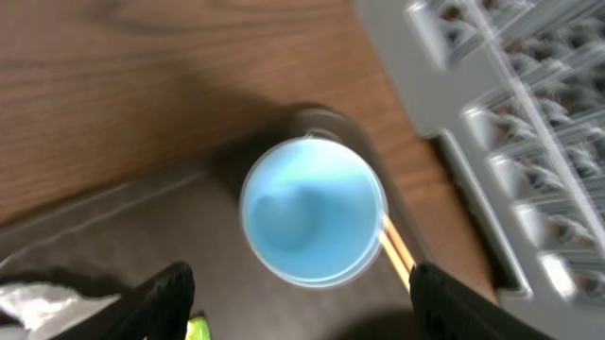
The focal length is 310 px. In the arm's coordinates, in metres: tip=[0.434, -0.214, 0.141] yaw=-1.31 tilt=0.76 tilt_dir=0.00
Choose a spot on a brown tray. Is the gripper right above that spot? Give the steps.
Brown tray: pixel (95, 246)
Going straight down, the gripper lands at: (274, 270)
Gap right in the picture ≈ -0.110 m
Gap up in the picture ≈ 0.012 m
Picture right, in the arm's axes = (cos(yaw), sin(yaw)) = (cos(-1.31), sin(-1.31)) = (0.258, -0.966)
Picture up, in the arm's axes = (-sin(yaw), cos(yaw)) = (0.966, 0.258)
Move = gap right × picture right + gap up × picture up = -0.110 × (0.258, -0.966) + 0.012 × (0.966, 0.258) = (-0.017, 0.109) m
Goal = tip + move = (0.434, -0.214) + (-0.017, 0.109) = (0.417, -0.105) m
Distance to move = √((-0.017)² + 0.109²) = 0.110 m
Lined up (within 0.02 m)? 0.110 ≥ 0.02, so no
